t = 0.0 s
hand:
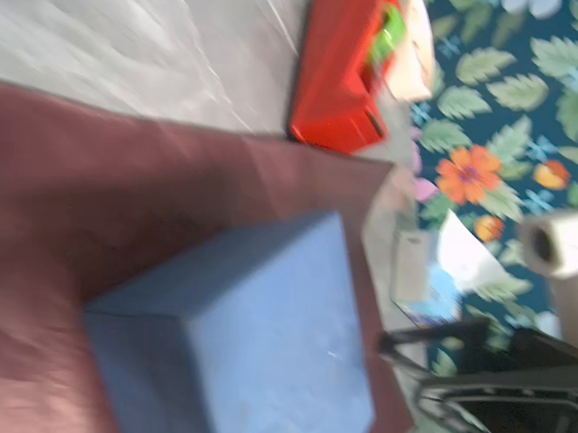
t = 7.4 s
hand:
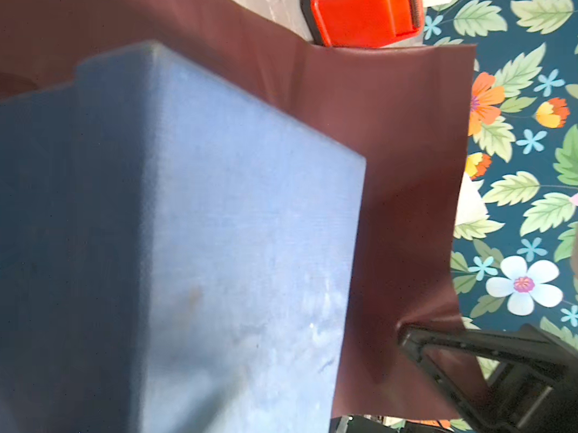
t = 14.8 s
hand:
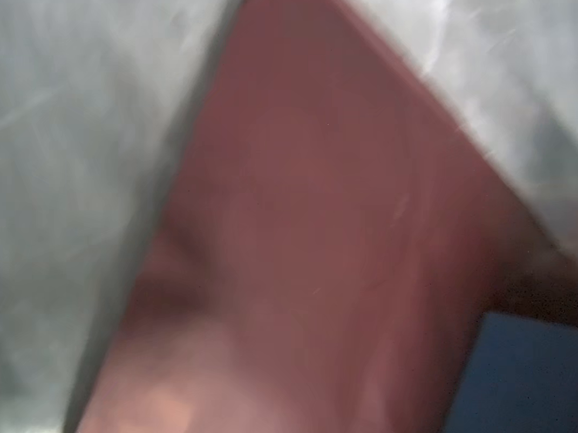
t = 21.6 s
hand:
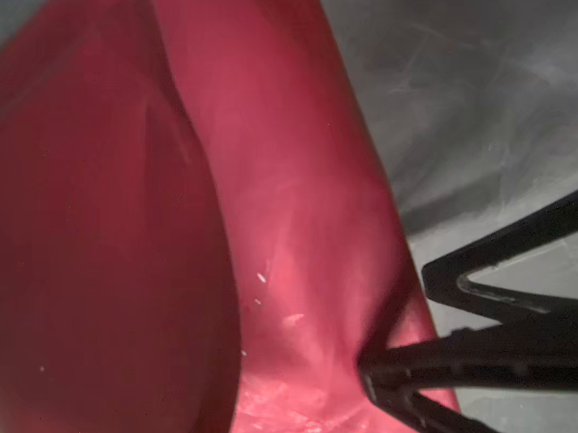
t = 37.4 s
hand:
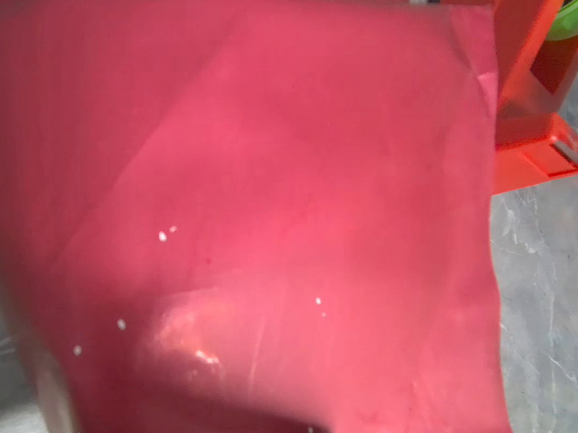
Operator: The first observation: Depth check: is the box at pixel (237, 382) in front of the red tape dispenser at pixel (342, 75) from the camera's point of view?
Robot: yes
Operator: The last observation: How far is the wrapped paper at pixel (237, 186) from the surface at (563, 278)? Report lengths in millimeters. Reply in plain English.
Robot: As the crow flies, the wrapped paper at pixel (237, 186) to the surface at (563, 278) is 408 millimeters.
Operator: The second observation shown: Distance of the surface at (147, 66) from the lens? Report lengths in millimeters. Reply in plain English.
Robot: The surface at (147, 66) lies at roughly 66 millimeters from the camera.
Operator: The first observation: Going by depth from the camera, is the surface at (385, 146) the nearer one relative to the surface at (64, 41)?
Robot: no
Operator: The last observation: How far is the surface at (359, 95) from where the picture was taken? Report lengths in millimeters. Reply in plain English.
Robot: Along the camera's viewing axis, the surface at (359, 95) is 88 millimeters out.
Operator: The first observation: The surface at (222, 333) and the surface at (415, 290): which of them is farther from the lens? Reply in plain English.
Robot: Comparing the surface at (222, 333) with the surface at (415, 290), the object at greater depth is the surface at (415, 290).
